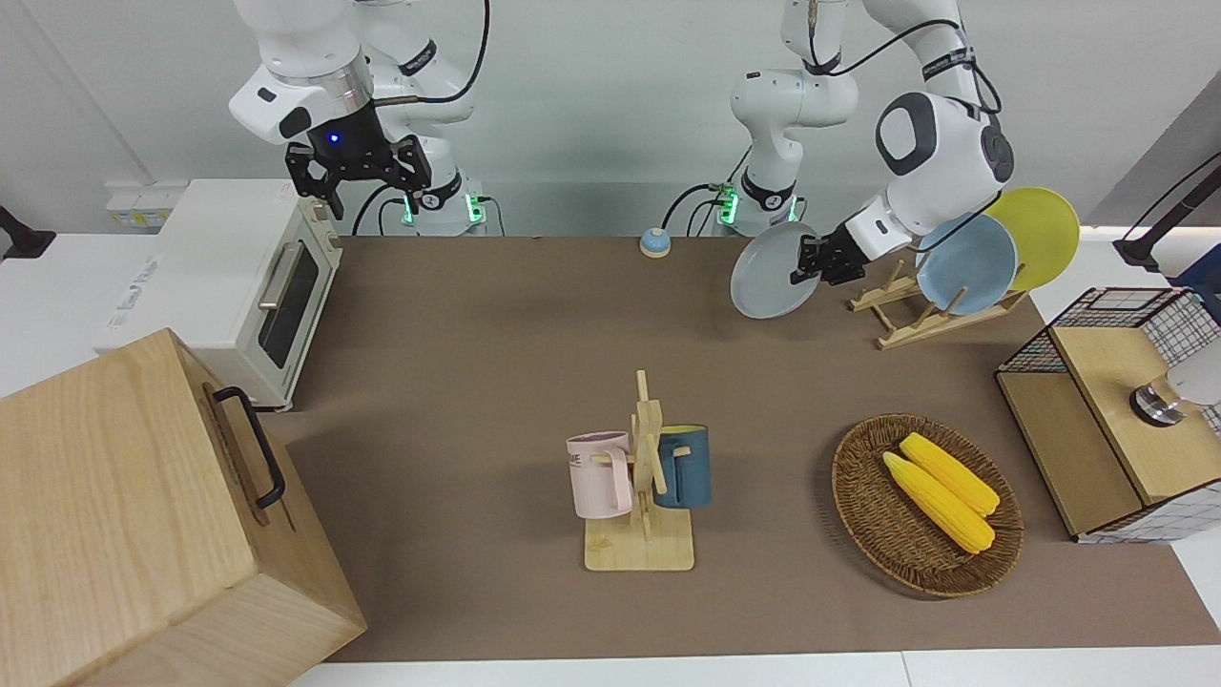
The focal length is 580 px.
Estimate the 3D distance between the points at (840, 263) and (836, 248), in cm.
3.9
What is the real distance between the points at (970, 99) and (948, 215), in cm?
19.5
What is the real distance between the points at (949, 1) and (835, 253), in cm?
36.4
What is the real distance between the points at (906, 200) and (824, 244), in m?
0.142
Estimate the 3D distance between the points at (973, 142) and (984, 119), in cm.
12.9
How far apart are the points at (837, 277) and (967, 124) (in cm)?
29.6
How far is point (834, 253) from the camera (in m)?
0.907
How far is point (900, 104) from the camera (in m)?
0.770
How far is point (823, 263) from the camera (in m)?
0.924
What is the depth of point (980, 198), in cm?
73.3
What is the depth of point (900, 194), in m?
0.784
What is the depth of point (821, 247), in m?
0.902
